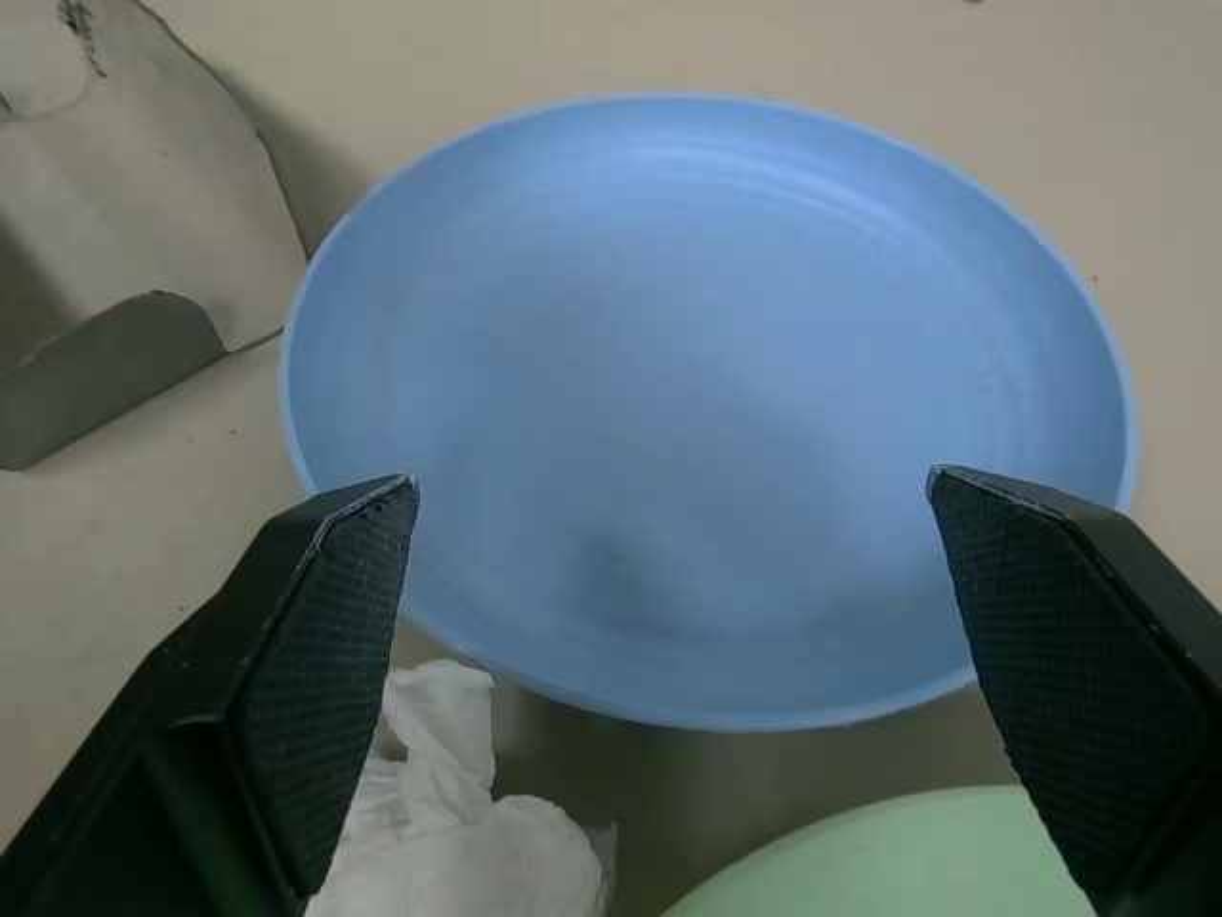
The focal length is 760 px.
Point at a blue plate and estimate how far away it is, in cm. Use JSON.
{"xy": [707, 402], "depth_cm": 19.5}
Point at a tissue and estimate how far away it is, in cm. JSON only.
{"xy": [470, 824], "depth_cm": 11.4}
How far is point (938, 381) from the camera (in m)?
0.201
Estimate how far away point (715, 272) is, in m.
0.224
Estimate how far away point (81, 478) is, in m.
0.181
